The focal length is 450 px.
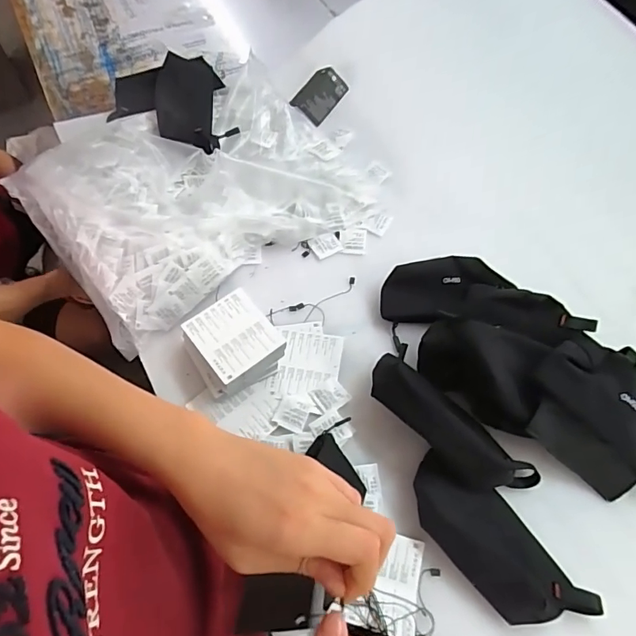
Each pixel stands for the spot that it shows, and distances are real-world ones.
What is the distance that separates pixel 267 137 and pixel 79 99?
1.228 feet

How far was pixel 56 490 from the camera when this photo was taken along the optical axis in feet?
0.647

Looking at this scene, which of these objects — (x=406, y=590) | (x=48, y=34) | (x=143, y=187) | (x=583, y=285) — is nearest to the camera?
(x=406, y=590)

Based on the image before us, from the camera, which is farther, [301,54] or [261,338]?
[301,54]

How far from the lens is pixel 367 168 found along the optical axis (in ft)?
2.464

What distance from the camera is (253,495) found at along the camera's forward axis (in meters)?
0.245

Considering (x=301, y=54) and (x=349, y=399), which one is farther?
(x=301, y=54)

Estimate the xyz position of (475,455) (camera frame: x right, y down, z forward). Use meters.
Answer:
(0.165, 0.145, 0.486)

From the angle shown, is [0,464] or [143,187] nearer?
[0,464]

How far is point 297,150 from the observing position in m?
0.754

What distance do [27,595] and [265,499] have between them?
114mm

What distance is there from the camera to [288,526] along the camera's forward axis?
0.234 metres

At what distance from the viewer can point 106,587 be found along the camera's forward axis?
221 mm

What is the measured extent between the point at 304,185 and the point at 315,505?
54.6 centimetres

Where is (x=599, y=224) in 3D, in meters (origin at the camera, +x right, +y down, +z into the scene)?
(0.733, -0.244, 1.233)

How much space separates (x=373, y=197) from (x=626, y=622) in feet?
2.013

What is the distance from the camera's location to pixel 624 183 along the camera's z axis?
46.78 inches

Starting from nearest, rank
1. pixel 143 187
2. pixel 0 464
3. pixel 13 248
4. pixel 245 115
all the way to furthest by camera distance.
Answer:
1. pixel 0 464
2. pixel 143 187
3. pixel 245 115
4. pixel 13 248

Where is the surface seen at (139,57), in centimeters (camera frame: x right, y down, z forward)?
(-35.1, -51.0, 88.4)

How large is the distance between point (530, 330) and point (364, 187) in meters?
0.325

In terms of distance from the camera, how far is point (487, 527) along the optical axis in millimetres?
483

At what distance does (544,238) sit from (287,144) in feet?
2.688

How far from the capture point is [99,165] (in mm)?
656
